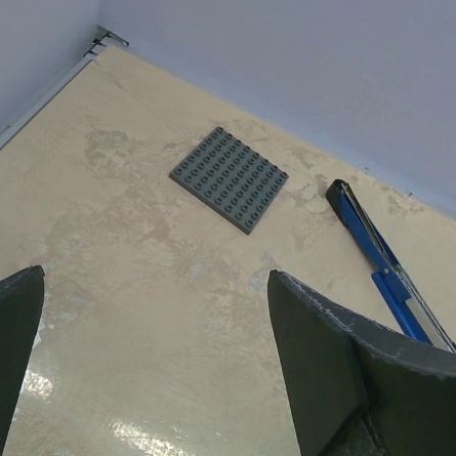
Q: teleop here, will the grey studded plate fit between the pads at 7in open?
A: yep
